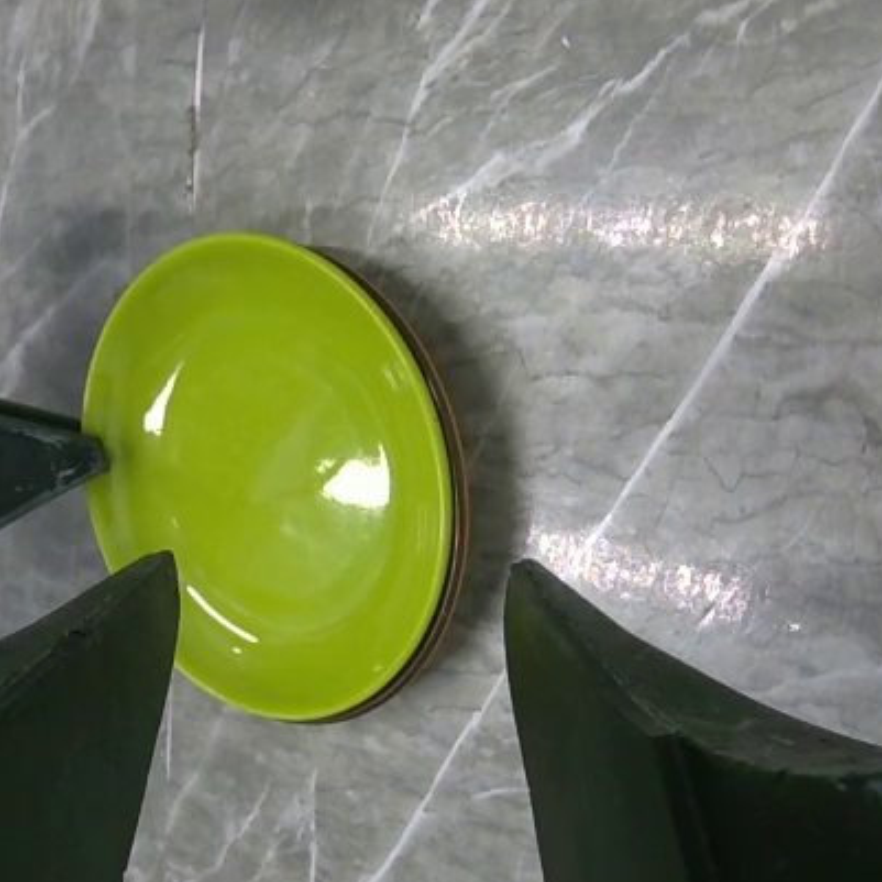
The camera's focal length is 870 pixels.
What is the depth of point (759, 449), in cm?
19.6
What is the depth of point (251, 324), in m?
0.274
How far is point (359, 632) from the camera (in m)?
0.261
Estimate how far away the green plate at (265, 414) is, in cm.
26.4
